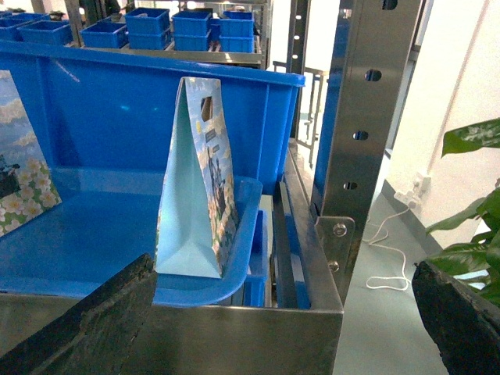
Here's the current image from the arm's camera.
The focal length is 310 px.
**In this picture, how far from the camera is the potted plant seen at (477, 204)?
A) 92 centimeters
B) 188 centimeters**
A

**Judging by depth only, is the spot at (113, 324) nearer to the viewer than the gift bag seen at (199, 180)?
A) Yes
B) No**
A

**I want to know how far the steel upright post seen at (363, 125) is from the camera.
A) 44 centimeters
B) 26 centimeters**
B

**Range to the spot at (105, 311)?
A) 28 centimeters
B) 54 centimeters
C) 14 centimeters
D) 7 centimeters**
D

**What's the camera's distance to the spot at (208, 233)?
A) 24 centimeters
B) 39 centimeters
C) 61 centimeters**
A

